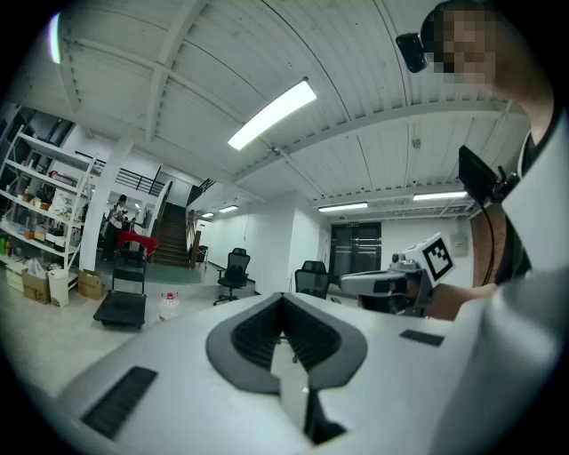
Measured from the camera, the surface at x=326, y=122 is 4.5 ft away.
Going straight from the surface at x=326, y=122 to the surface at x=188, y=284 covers 11.7 ft.
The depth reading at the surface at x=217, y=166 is 8.6 ft.
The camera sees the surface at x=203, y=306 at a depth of 6.8 ft.
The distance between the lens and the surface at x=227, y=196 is 14.0 ft.
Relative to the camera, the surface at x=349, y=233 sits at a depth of 15.3 ft.
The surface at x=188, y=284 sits 7.3 ft from the camera.
